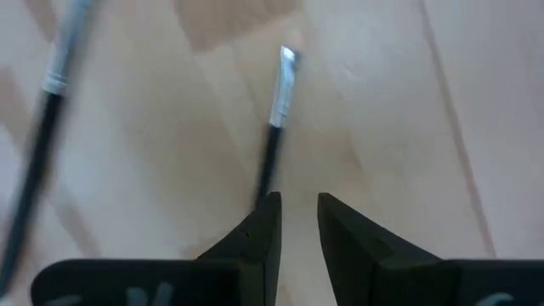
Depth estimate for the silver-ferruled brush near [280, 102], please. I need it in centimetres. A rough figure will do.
11 centimetres
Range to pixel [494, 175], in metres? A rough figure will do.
0.12 metres
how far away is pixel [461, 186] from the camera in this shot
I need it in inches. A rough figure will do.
5 inches
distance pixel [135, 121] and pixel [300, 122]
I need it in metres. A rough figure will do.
0.07 metres
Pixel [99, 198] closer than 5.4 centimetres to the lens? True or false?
False
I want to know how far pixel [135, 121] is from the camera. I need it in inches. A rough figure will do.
5 inches
